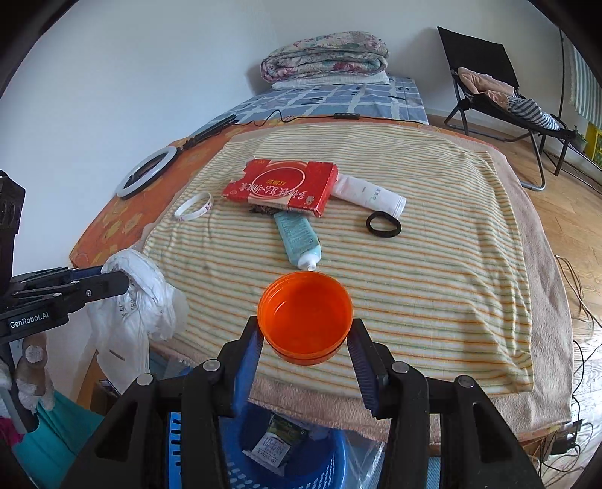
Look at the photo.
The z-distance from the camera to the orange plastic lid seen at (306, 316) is 12.0 centimeters.
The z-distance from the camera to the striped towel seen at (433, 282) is 20.1 centimeters.
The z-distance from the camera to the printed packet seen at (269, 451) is 33.5 centimeters.
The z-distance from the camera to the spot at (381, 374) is 7.1 centimeters.
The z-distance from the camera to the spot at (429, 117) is 125.3 centimeters.
